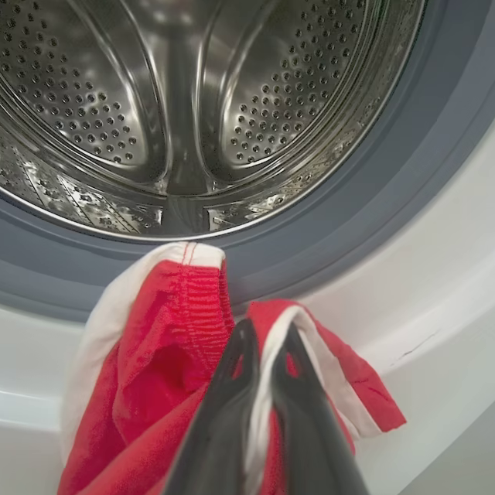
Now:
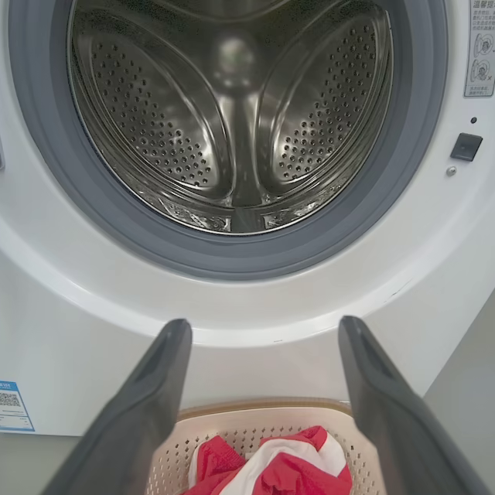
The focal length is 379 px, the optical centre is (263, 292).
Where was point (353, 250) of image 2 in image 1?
[350, 282]
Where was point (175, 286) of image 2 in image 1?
[31, 333]
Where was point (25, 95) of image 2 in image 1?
out of view
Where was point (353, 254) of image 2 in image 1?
[350, 289]
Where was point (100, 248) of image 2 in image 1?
out of view
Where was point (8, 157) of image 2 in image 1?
out of view
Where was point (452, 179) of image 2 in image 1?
out of view
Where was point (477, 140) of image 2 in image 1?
out of view
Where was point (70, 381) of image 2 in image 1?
out of view
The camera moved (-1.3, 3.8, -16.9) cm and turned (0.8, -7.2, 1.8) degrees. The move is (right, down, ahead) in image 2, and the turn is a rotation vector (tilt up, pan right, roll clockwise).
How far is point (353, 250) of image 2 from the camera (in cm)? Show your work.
Same point in image 1: (350, 282)
Lens distortion: small
Without the rotation = (350, 282) rotated by (-0.8, 7.2, -1.8) degrees = (402, 283)
Shift in x = 402 - 353 = 49 px
Pixels from centre = 402 - 263 = 139 px
Depth = (focal length * move right - pixels from centre * move ahead) / shift = (379 * (-1.3) - 139 * (-16.9)) / 49 = (-492.7 - (-2349.1)) / 49 = 1856.4 / 49 = 37.9 cm
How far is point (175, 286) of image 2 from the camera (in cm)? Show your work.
Same point in image 1: (31, 333)
Lens distortion: small
Without the rotation = (31, 333) rotated by (-0.8, 7.2, -1.8) degrees = (93, 342)
Shift in x = 93 - 175 = -82 px
Pixels from centre = 93 - 263 = -170 px
Depth = (focal length * move right - pixels from centre * move ahead) / shift = (379 * (-1.3) - (-170) * (-16.9)) / (-82) = (-492.7 - 2873) / (-82) = -3365.7 / (-82) = 41.0 cm
